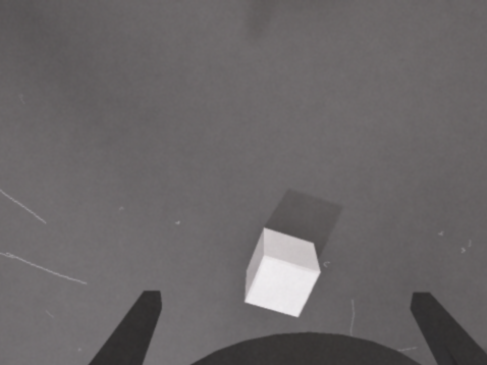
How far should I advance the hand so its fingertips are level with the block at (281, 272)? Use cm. around 5.8 centimetres
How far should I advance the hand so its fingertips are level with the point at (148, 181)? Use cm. around 9.1 centimetres
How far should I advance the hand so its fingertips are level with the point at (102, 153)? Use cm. around 9.1 centimetres
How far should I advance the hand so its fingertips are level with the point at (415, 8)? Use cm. around 9.1 centimetres
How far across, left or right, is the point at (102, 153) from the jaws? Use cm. 10.2 centimetres to the left
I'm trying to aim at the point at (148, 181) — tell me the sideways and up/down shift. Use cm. 7.8 centimetres to the left, then 1.2 centimetres up
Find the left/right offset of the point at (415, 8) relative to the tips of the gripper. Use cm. 6.8 centimetres to the right
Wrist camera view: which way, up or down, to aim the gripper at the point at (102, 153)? up
